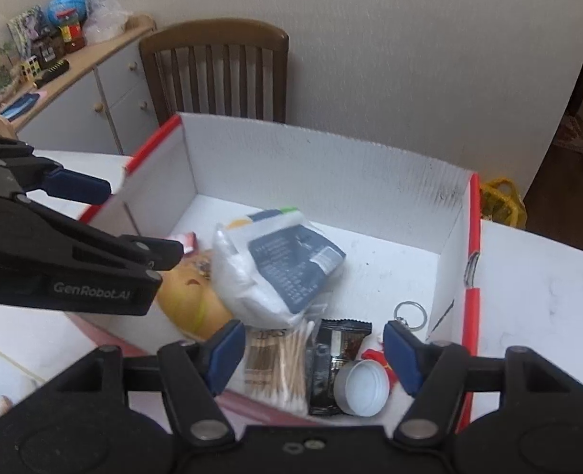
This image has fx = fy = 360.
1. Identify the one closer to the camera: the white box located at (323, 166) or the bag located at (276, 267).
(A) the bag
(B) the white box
A
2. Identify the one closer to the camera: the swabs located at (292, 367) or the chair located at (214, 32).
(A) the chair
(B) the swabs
B
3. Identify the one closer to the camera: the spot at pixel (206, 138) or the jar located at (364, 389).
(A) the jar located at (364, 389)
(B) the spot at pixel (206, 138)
A
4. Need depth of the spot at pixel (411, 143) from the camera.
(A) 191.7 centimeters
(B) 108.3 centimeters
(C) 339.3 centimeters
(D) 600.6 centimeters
B
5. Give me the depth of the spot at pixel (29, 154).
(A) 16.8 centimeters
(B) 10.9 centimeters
A
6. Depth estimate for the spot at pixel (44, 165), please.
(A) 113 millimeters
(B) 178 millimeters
B
